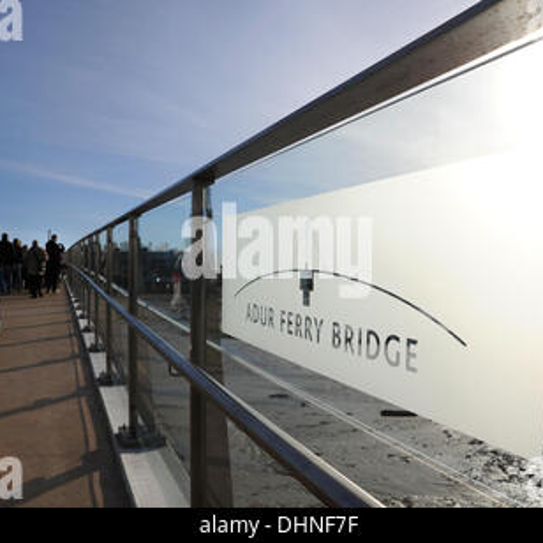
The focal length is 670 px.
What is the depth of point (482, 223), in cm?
123.4
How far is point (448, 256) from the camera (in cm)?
128.2
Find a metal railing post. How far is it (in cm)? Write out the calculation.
Location: (201, 413)
Opposite edges: (198, 180), (212, 505)
Apparent size = √((212 - 198)² + (505 - 180)²) = 325 px
Real size ≈ 123.5 cm
Depth = focal length × real size / apparent size = 670 × 123.5 / 325 = 254.6 cm
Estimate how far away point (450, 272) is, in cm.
127.8
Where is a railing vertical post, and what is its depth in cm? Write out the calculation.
Location: (194, 394)
Opposite edges: (198, 182), (198, 506)
Apparent size = 506 - 182 = 324 px
Real size ≈ 125.4 cm
Depth = focal length × real size / apparent size = 670 × 125.4 / 324 = 259.3 cm
